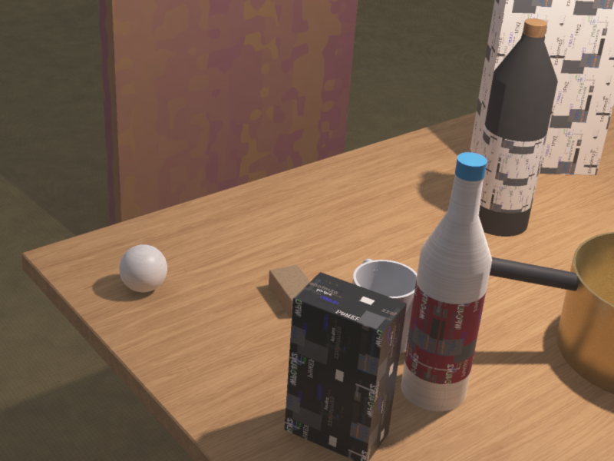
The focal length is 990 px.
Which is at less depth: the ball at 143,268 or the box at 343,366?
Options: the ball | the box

the box

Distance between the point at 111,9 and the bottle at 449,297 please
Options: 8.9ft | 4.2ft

4.2ft

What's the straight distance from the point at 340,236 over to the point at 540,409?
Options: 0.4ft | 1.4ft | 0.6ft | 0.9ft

1.4ft

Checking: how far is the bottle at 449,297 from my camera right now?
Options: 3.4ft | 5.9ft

3.4ft

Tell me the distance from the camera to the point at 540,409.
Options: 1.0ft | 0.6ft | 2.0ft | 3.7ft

3.7ft

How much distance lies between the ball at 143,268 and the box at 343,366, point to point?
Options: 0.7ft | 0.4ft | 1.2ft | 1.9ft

1.2ft

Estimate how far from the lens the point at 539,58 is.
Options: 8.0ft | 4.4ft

4.4ft

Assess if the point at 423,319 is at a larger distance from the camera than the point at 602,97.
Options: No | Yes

No

